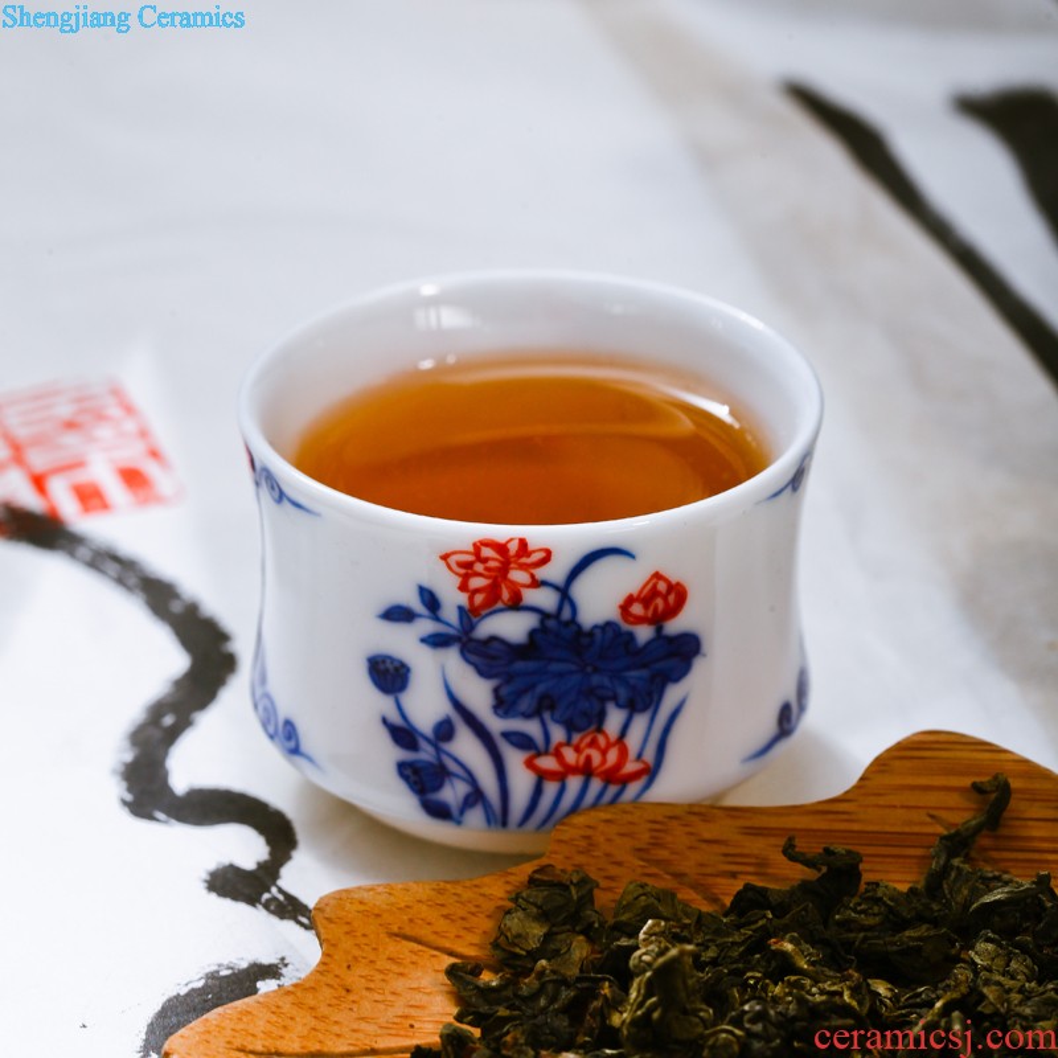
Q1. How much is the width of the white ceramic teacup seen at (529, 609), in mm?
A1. My estimate is 64 mm.

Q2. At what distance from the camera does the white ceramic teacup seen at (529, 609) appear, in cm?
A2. Maybe 24.7 cm.

